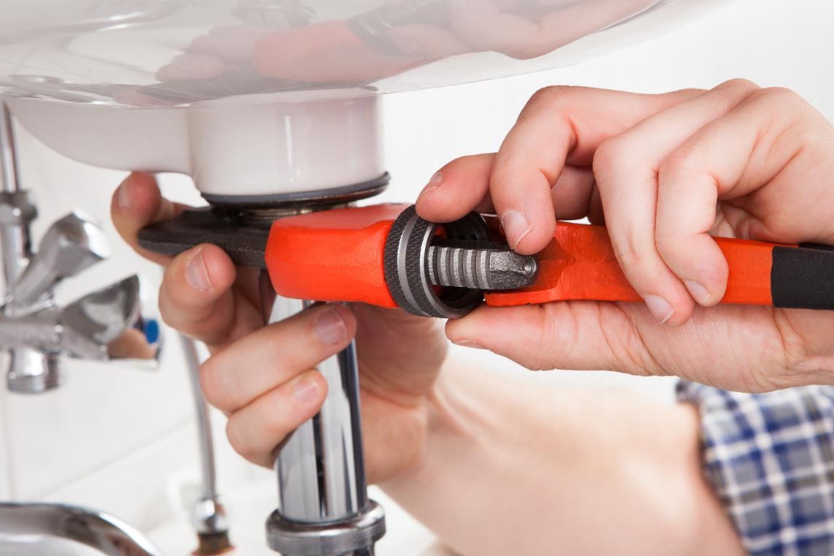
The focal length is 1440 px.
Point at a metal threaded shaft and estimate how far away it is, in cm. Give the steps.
Position in the image: (480, 267)
Opposite edges: (428, 264), (536, 271)
Size in the image = sqrt((536 - 428)^2 + (271 - 264)^2) = 108 px
Physical size: about 4.0 cm
Distance from the camera = focal length * physical size / size in the image = 1440 * 4.0 / 108 = 53.3 cm
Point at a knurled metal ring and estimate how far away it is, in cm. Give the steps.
Position in the image: (418, 264)
Opposite edges: (413, 206), (433, 315)
Size in the image = sqrt((433 - 413)^2 + (315 - 206)^2) = 111 px
Physical size: about 4.1 cm
Distance from the camera = focal length * physical size / size in the image = 1440 * 4.1 / 111 = 53.2 cm
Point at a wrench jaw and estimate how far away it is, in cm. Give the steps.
Position in the image: (359, 256)
Opposite edges: (142, 230), (536, 275)
Size in the image = sqrt((536 - 142)^2 + (275 - 230)^2) = 397 px
Physical size: about 15.2 cm
Distance from the camera = focal length * physical size / size in the image = 1440 * 15.2 / 397 = 55.1 cm
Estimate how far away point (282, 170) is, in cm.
57.3
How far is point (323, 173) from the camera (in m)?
0.58
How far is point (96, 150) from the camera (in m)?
0.64
